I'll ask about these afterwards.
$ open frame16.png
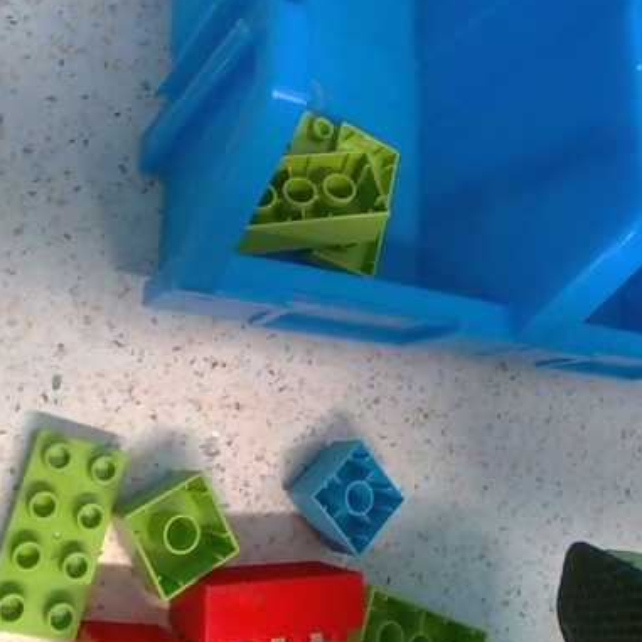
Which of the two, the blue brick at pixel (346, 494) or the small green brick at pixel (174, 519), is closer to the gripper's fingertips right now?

small green brick

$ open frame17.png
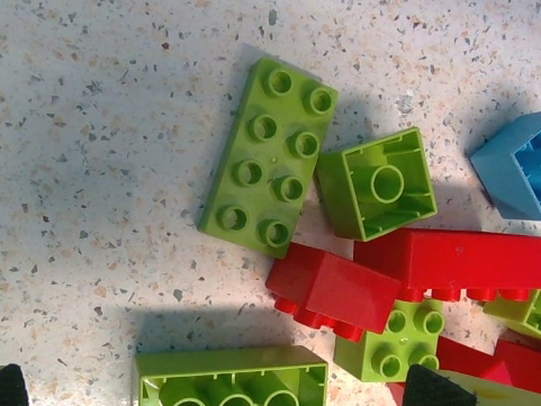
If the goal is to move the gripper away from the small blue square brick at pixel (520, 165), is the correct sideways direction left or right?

left

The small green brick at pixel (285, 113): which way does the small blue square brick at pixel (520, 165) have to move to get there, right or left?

left

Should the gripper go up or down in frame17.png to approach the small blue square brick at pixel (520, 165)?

up

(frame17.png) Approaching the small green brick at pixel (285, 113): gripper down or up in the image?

up

